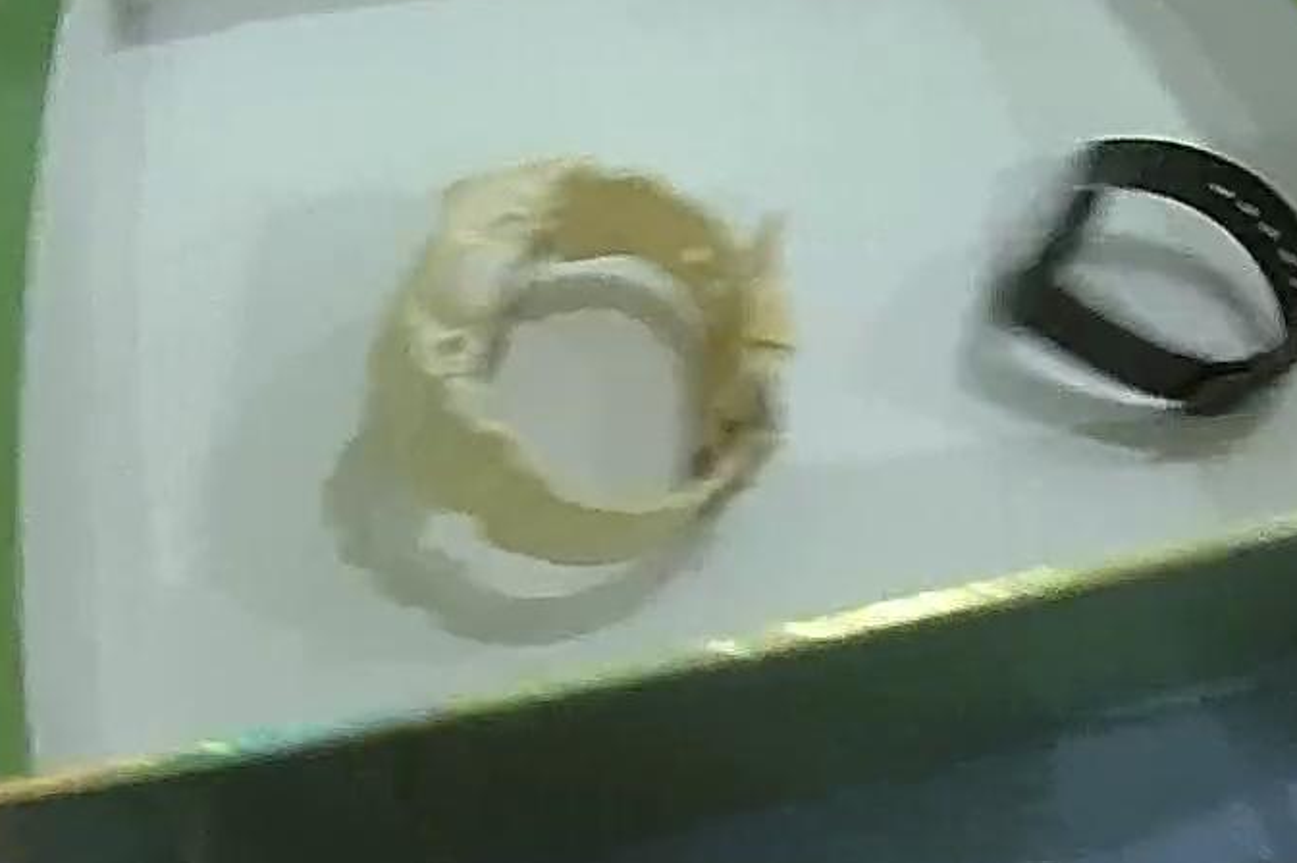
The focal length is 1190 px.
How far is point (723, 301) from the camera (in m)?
0.20
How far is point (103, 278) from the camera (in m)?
0.19
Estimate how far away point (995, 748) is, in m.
0.19
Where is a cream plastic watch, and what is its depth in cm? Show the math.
Location: (515, 222)
Endpoints: (397, 296), (777, 436)
Span in the image = sqrt((777 - 397)^2 + (436 - 296)^2) = 405 px
True span ≈ 6.0 cm
Depth = focal length * true span / span in the image = 1190 * 6.0 / 405 = 17.6 cm
